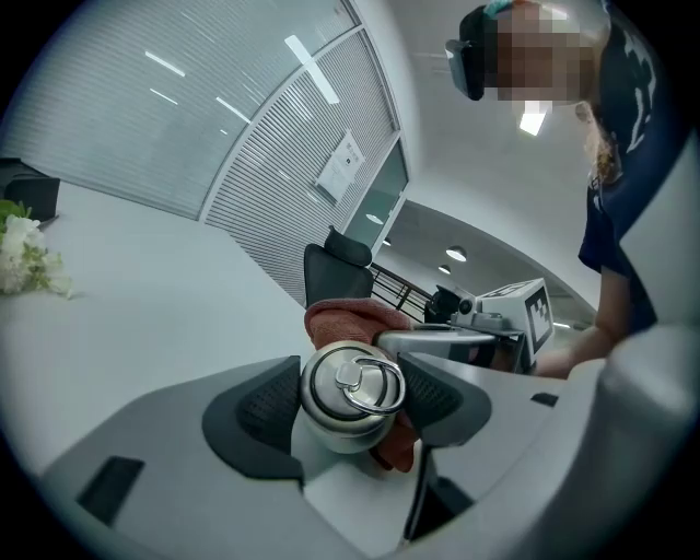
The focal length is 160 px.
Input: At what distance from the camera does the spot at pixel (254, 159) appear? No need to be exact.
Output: 26 inches
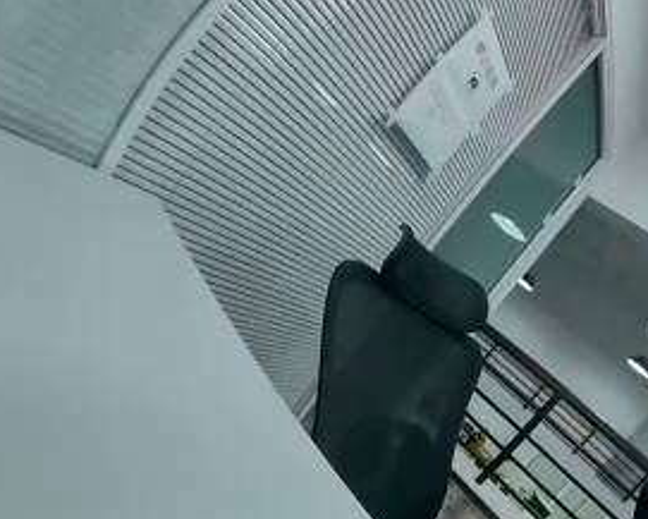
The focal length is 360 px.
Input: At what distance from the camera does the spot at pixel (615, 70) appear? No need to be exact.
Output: 59 inches
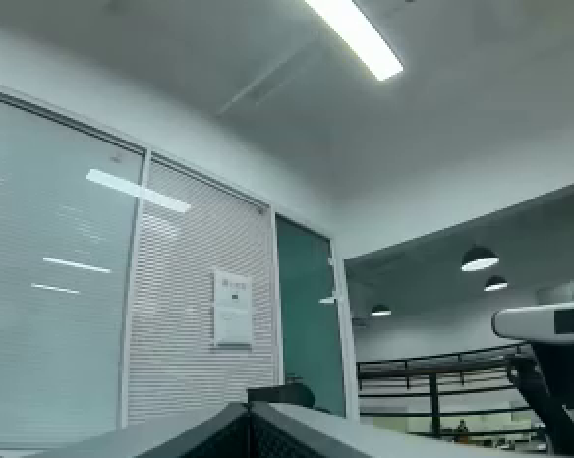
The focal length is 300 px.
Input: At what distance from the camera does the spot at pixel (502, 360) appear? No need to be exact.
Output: 77 inches
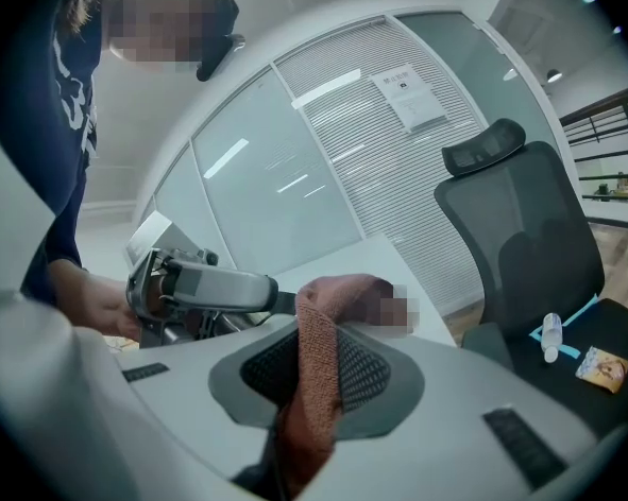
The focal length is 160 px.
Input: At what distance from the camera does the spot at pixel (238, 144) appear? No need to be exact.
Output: 43 inches
